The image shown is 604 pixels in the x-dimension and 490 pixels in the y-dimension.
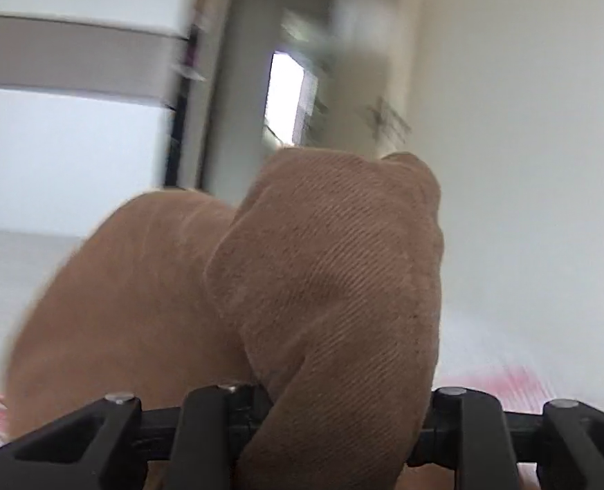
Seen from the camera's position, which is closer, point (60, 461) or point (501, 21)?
point (60, 461)

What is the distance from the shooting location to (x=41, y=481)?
0.07 metres

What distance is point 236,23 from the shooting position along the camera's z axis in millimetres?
3673

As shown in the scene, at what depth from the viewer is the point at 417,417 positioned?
0.10 meters

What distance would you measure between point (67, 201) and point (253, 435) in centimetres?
206.8

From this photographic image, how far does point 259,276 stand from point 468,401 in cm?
5.1

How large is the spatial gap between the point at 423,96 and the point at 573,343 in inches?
46.23

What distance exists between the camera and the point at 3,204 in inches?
72.63

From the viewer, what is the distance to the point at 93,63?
6.143 feet

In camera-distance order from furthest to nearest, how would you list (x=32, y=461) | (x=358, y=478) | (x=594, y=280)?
(x=594, y=280), (x=358, y=478), (x=32, y=461)

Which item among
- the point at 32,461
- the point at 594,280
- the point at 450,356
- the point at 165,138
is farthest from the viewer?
the point at 165,138

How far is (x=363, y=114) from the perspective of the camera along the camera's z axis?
7.659ft

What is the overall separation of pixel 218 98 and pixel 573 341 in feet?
10.17

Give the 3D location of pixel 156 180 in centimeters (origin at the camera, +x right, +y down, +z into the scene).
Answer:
(-59.2, -26.3, 204.3)

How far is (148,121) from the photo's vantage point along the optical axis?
198.9 cm

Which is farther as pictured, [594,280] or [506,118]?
[506,118]

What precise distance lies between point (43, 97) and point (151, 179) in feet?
1.86

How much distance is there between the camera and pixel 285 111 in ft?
13.26

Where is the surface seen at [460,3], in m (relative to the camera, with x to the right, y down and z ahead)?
(0.620, -0.972, 1.848)

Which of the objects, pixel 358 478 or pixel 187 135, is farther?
pixel 187 135

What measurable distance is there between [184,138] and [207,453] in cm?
209.8

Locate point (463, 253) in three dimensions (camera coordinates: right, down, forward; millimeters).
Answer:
(578, 32, 1797)

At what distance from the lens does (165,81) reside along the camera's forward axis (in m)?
1.98
